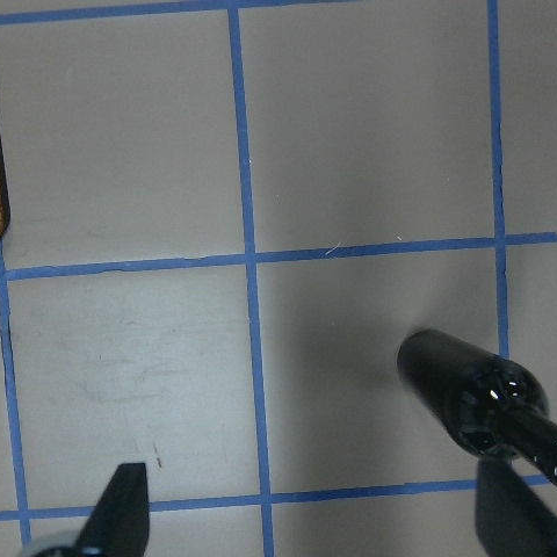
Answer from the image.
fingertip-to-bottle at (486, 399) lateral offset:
Right: 13.2 centimetres
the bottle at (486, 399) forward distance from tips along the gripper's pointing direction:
18.9 centimetres
